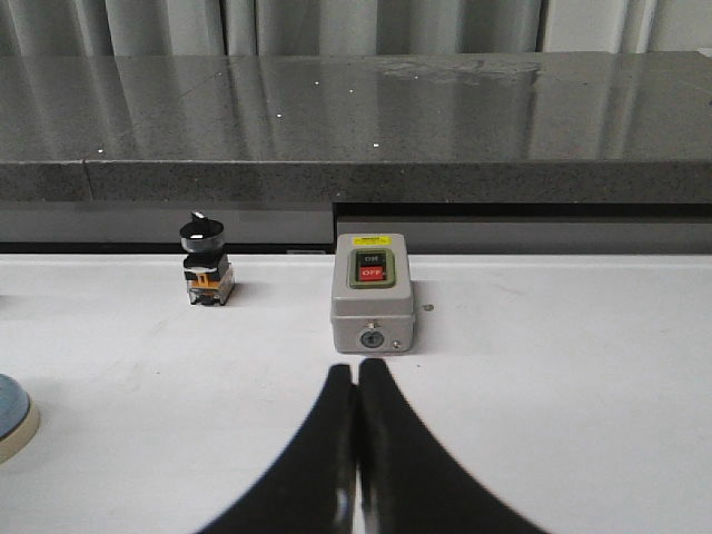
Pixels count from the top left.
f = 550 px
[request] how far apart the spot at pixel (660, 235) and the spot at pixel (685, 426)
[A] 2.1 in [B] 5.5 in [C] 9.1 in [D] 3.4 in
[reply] [C] 9.1 in
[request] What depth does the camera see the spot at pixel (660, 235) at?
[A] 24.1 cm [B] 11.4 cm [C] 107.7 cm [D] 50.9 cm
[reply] [D] 50.9 cm
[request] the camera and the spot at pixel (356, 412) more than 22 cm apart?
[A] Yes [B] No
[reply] [B] No
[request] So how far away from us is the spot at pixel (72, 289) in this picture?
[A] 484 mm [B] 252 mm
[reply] [A] 484 mm
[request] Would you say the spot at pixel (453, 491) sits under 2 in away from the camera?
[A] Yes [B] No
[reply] [B] No
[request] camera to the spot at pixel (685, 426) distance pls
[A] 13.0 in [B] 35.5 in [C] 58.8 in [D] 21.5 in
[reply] [A] 13.0 in
